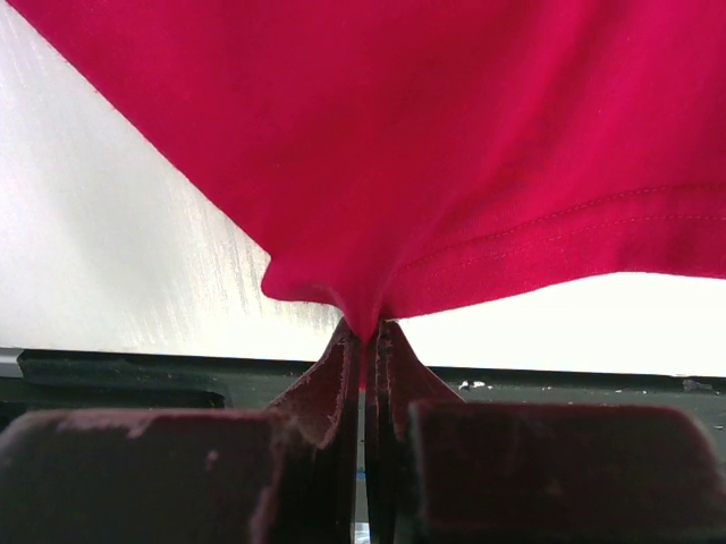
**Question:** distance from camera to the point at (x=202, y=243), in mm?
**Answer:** 138 mm.

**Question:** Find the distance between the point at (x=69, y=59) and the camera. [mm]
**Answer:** 105 mm.

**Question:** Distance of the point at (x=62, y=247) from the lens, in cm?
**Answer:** 14 cm.

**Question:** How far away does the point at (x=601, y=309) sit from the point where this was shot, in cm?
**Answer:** 14 cm.

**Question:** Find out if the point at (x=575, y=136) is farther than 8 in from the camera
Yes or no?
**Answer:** No.

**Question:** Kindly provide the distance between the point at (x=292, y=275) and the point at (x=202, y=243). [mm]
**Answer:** 26 mm.

